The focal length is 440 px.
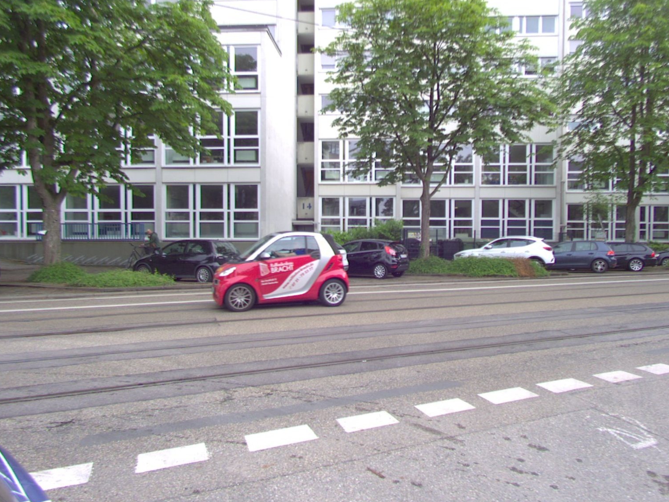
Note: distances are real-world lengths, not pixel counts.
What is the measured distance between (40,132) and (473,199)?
24801mm

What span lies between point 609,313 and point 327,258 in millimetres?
5615

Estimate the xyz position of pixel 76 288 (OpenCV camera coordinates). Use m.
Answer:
(-6.99, 0.98, 12.37)

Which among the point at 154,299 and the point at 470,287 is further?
the point at 470,287

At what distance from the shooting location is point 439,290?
12480 millimetres

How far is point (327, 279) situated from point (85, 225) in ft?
58.6

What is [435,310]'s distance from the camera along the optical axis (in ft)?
28.4

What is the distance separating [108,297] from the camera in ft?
37.6

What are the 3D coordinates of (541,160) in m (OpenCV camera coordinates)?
(15.57, -6.57, 32.28)

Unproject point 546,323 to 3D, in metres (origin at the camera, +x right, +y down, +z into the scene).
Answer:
(3.55, 1.18, 7.23)

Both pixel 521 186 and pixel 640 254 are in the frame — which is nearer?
pixel 640 254

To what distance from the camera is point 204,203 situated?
28.7 m

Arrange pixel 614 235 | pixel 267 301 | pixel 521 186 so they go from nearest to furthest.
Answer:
pixel 267 301 < pixel 521 186 < pixel 614 235

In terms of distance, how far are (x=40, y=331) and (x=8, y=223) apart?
2196 centimetres

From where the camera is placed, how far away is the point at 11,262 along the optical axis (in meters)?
22.1

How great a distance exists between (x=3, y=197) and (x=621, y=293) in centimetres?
2955

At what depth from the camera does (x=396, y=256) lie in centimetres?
1605

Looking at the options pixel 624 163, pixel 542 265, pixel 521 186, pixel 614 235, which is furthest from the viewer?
pixel 614 235

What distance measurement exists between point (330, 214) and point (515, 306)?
25110mm

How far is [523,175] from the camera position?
33.9 meters

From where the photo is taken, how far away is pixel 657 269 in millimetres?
21913

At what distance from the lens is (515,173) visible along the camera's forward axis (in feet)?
97.8

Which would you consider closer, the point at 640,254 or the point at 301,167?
the point at 640,254
